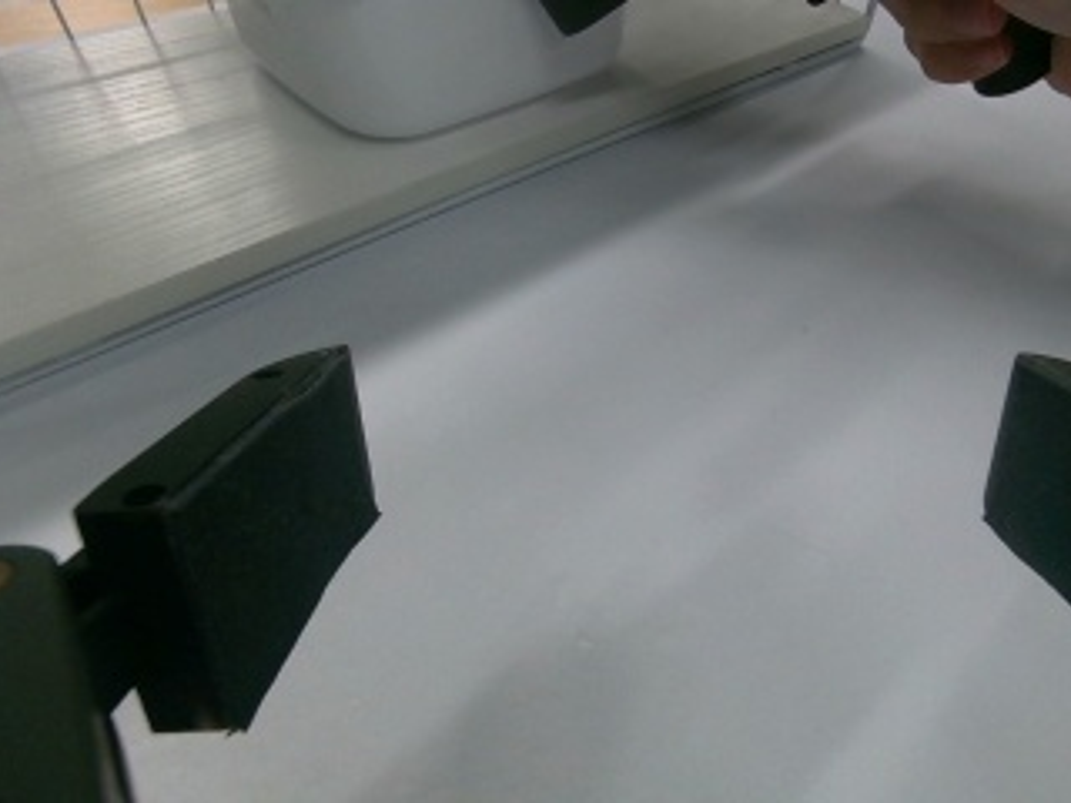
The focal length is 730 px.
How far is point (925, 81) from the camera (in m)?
0.330
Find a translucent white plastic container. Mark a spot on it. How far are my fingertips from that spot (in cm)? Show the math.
Where the fingertips would meet: pixel (694, 414), depth ≈ 11.2 cm
Translucent white plastic container: pixel (406, 65), depth ≈ 21.5 cm
Ahead = object depth − fingertip depth = 21.5 − 11.2 = 10.3 cm
Right of the fingertips ≈ -7.6 cm
Down from the fingertips ≈ -10.2 cm
Straight-line distance = √(ahead² + right² + down²) = √(10.3² + (-7.6)² + (-10.2)²) = 16.4 cm
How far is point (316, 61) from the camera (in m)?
0.219
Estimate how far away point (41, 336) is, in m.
0.171
